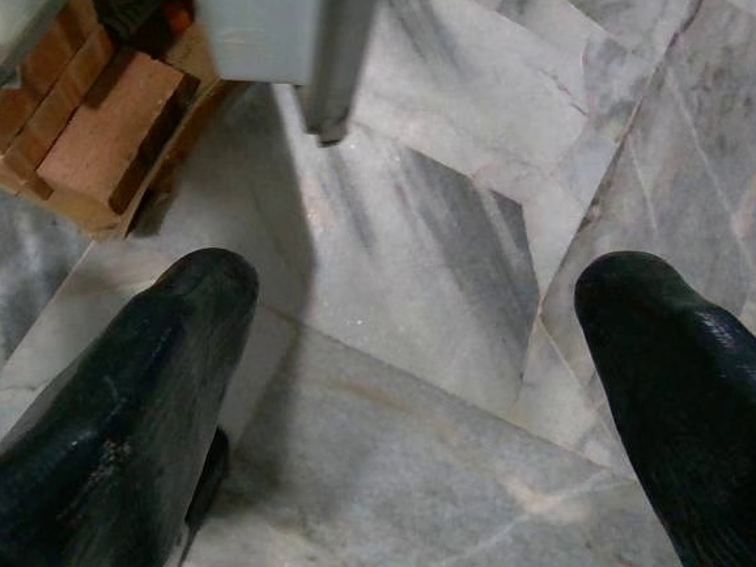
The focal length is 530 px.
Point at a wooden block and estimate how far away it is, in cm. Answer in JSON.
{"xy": [98, 161], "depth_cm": 64.4}
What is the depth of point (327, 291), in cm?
74.3
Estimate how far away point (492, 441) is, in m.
0.733
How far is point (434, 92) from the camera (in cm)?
86.6
